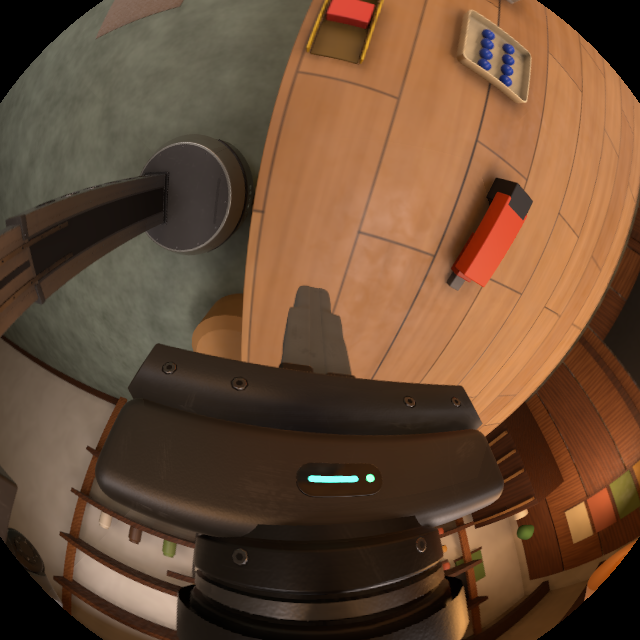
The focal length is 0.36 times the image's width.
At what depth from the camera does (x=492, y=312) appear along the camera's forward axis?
0.360 m

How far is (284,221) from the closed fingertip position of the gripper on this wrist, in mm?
163

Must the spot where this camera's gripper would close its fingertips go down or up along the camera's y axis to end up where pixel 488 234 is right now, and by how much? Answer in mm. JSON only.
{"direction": "up", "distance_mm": 97}

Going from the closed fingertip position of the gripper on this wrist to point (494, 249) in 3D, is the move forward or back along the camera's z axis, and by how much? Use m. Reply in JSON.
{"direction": "forward", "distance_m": 0.089}

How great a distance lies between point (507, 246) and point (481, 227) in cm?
4.8

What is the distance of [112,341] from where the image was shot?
1480 mm

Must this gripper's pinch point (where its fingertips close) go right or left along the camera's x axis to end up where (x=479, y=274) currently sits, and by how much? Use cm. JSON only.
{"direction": "right", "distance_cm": 22.6}

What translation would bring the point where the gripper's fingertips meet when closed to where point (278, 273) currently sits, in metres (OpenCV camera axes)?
(-0.050, -0.050, 0.157)

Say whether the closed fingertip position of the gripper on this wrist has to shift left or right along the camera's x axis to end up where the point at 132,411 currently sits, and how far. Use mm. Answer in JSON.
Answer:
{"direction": "left", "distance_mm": 38}

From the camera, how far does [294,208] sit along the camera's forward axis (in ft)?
0.847

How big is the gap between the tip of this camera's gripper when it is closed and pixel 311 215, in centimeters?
16.0

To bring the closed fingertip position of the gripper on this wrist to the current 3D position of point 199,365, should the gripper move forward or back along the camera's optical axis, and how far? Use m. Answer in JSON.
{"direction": "back", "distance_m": 0.094}

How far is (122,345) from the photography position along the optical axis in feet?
4.946

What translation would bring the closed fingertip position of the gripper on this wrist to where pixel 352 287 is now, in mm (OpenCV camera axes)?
(52, -33, 173)

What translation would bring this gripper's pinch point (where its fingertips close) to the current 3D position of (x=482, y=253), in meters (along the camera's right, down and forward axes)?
(0.220, -0.075, 0.094)

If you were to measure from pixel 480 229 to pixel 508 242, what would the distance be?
0.153 feet

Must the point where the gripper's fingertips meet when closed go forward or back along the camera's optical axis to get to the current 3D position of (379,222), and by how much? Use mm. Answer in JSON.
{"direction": "forward", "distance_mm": 119}

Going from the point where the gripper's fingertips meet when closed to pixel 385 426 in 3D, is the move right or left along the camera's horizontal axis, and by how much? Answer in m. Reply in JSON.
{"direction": "right", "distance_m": 0.024}

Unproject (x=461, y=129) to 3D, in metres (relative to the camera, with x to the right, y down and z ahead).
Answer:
(0.182, -0.245, 0.188)

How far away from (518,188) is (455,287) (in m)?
0.179
